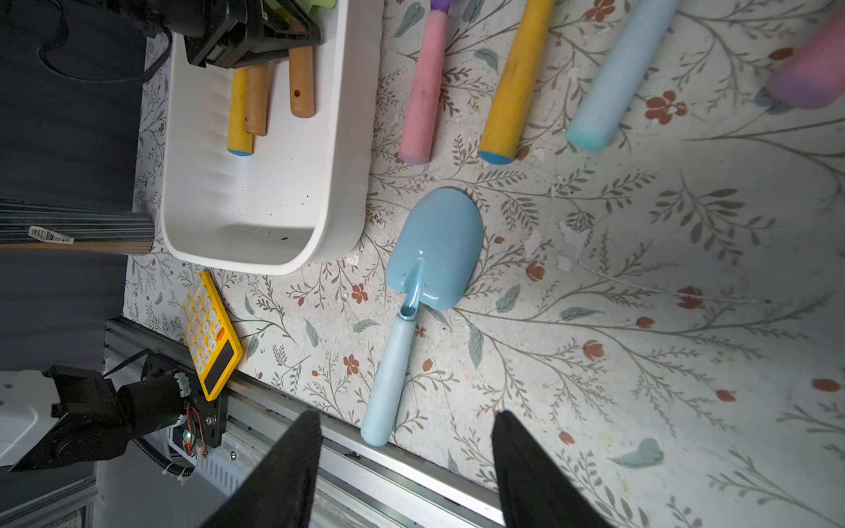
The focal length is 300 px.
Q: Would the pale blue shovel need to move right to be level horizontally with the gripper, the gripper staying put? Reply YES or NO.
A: NO
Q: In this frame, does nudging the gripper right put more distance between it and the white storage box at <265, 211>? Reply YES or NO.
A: YES
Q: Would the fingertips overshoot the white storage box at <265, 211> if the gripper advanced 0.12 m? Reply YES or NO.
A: NO
